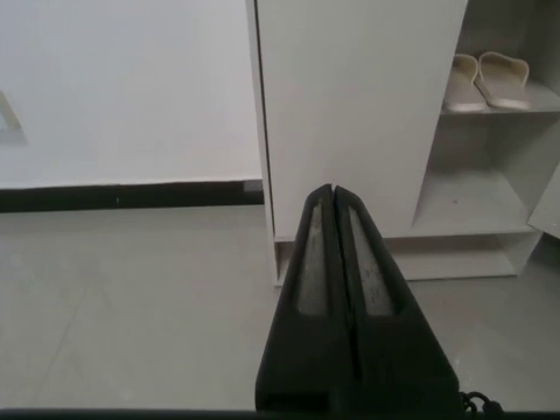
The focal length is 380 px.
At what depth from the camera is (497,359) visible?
0.65m

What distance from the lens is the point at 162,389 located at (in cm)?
65.8

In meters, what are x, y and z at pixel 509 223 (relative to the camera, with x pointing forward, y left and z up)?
(0.691, -0.426, -0.025)

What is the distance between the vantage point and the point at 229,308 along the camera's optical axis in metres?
0.75

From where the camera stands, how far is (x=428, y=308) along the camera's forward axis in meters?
0.72

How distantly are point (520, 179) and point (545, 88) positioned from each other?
0.570 feet

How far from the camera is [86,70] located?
76.4 centimetres

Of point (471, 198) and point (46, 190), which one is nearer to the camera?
point (471, 198)

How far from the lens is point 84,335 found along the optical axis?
731mm

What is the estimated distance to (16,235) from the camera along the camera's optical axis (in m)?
0.93

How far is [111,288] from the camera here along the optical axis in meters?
0.80

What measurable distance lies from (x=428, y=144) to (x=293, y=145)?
0.20m

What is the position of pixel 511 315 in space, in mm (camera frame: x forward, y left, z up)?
(708, -444, -202)

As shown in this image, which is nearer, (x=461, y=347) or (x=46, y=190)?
(x=461, y=347)

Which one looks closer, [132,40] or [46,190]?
[132,40]

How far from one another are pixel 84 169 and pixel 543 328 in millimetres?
1014

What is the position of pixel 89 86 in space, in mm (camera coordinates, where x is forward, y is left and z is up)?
(785, 377, 244)

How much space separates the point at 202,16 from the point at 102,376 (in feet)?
2.15

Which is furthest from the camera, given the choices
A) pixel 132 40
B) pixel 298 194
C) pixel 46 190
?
pixel 46 190

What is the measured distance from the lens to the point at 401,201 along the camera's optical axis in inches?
24.73

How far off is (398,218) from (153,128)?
545 millimetres

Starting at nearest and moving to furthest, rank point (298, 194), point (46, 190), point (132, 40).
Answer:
point (298, 194) < point (132, 40) < point (46, 190)

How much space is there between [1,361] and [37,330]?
69 millimetres
